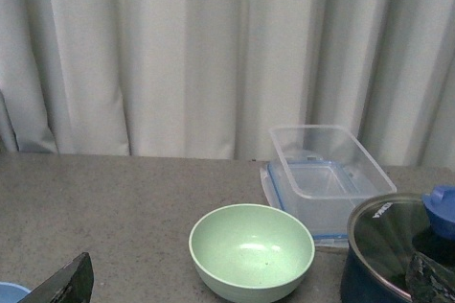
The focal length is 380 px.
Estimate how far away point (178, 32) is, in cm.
58.7
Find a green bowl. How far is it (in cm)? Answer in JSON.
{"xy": [252, 250], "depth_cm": 47.4}
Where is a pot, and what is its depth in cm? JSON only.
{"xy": [450, 224], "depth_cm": 31.7}
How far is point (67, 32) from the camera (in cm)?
58.7
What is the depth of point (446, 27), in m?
0.561
